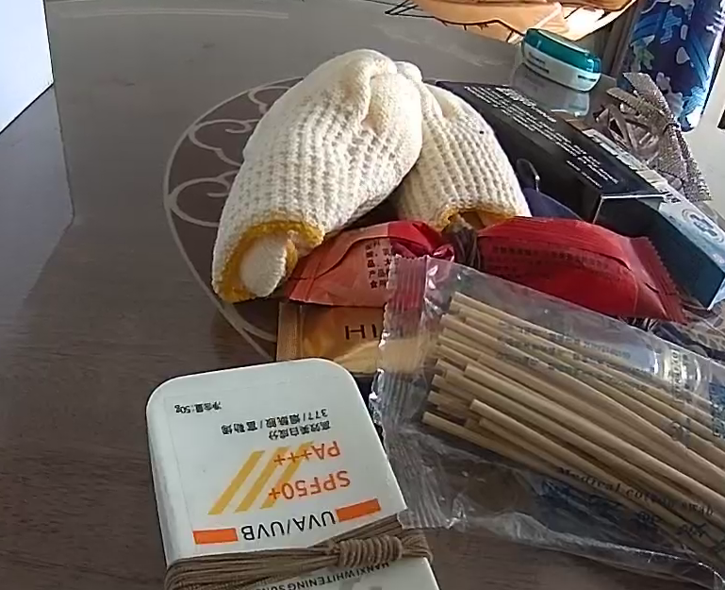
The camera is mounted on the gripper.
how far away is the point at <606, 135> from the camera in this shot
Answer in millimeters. 311 mm
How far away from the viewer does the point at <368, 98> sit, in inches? 6.8 in
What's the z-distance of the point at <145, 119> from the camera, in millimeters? 259 mm
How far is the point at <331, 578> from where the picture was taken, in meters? 0.094 m
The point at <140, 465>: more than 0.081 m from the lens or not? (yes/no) yes
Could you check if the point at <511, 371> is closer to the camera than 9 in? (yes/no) yes
